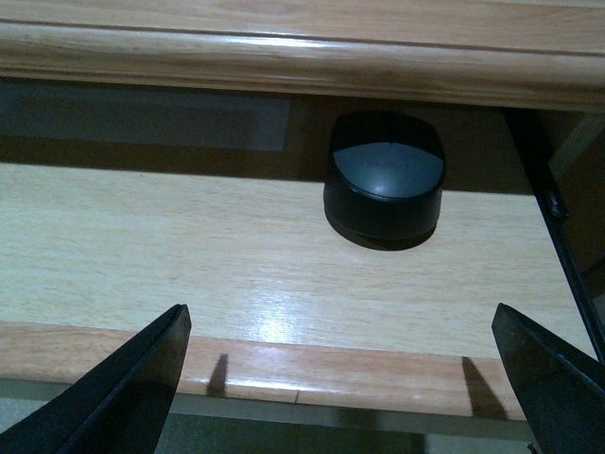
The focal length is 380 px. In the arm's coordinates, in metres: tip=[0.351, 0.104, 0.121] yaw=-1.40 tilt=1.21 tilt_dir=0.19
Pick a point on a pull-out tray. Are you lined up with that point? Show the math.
Pull-out tray: pixel (189, 246)
Spot straight below the gripper: (331, 369)
Error right in the picture ≈ -0.068 m
Error up in the picture ≈ 0.066 m
Picture right, in the arm's axes = (cos(yaw), sin(yaw)) = (cos(-1.40), sin(-1.40)) = (0.170, -0.985)
Picture up, in the arm's axes = (-sin(yaw), cos(yaw)) = (0.985, 0.170)
Move = error right × picture right + error up × picture up = -0.068 × (0.170, -0.985) + 0.066 × (0.985, 0.170) = (0.053, 0.078) m
New position = tip + move = (0.351, 0.104) + (0.053, 0.078) = (0.404, 0.182) m
Distance to move = √(0.053² + 0.078²) = 0.094 m
Lined up (within 0.02 m)? 0.094 ≥ 0.02, so no
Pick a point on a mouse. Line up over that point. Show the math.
Mouse: pixel (385, 180)
Spot straight below the gripper: (331, 369)
Error right in the picture ≈ 0.028 m
Error up in the picture ≈ 0.082 m
Picture right, in the arm's axes = (cos(yaw), sin(yaw)) = (cos(-1.40), sin(-1.40)) = (0.170, -0.985)
Picture up, in the arm's axes = (-sin(yaw), cos(yaw)) = (0.985, 0.170)
Move = error right × picture right + error up × picture up = 0.028 × (0.170, -0.985) + 0.082 × (0.985, 0.170) = (0.086, -0.014) m
New position = tip + move = (0.351, 0.104) + (0.086, -0.014) = (0.437, 0.090) m
Distance to move = √(0.086² + (-0.014)²) = 0.087 m
Lined up to begin with (within 0.02 m)? 0.087 ≥ 0.02, so no
